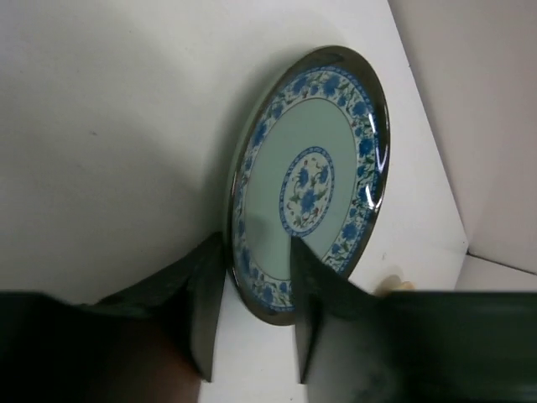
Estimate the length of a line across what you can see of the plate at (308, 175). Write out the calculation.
Real size ≈ 14.4 cm
Opposite edges: (277, 323), (335, 46)
Apparent size = sqrt((335 - 277)^2 + (323 - 46)^2) = 283 px
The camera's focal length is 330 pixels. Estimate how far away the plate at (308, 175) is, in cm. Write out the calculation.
Depth = focal length * real size / apparent size = 330 * 14.4 / 283 = 16.8 cm
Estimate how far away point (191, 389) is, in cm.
9.2
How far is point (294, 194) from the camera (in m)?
0.18
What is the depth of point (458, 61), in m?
0.24
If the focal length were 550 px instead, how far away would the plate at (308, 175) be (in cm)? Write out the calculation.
Depth = focal length * real size / apparent size = 550 * 14.4 / 283 = 28.0 cm
